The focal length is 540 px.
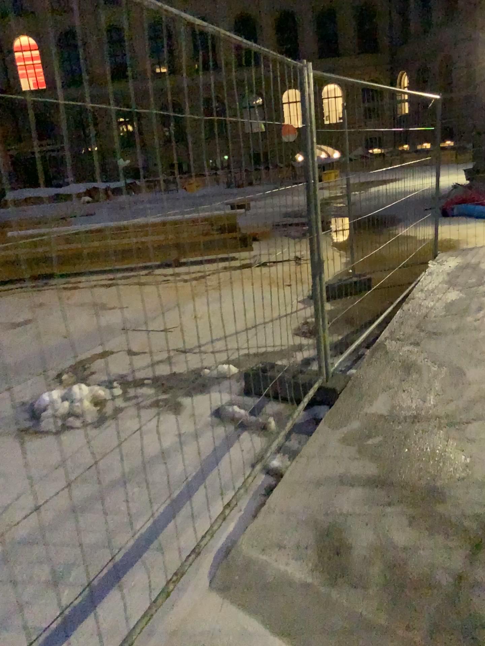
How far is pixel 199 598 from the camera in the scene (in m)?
1.91

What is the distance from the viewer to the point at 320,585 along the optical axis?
73.9 inches

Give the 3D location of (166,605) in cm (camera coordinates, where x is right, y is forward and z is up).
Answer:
(-26, 184, -99)

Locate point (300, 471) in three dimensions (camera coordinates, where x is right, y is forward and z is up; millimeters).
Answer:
(280, 2537, -738)

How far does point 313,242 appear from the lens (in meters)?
2.33

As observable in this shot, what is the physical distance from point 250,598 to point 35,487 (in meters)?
1.32

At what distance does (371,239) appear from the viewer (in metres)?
4.06

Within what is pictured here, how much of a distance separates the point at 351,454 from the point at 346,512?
0.43 metres

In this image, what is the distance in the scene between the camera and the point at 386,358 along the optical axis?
3.68 m

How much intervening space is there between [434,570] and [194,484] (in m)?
0.91

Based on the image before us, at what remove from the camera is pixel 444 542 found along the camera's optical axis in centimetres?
199

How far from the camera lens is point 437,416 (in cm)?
285

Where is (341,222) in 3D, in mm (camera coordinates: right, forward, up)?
(623, 3357, 587)

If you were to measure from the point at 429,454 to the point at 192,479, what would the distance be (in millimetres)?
1165

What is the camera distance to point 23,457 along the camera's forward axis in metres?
2.17

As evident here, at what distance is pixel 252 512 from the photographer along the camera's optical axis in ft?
7.58

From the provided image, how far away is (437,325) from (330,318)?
1114 millimetres
